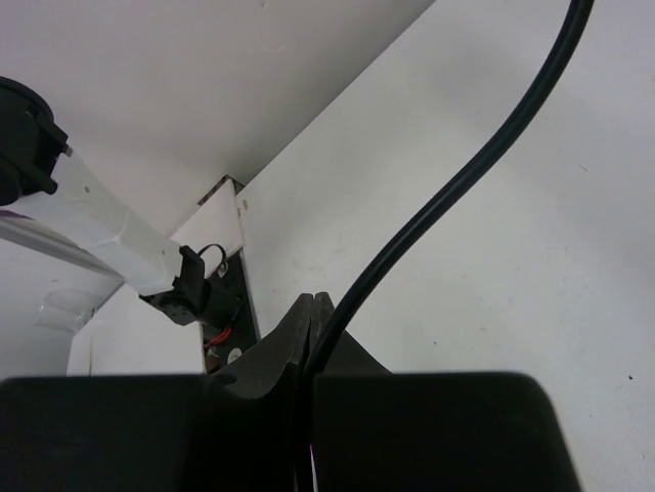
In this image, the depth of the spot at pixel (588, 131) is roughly 15.1 in.
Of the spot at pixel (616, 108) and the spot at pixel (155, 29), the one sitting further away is the spot at pixel (155, 29).
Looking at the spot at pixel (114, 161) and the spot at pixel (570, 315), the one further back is the spot at pixel (114, 161).
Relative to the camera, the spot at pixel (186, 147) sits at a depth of 29.8 in.
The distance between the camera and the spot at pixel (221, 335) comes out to 23.5 in.
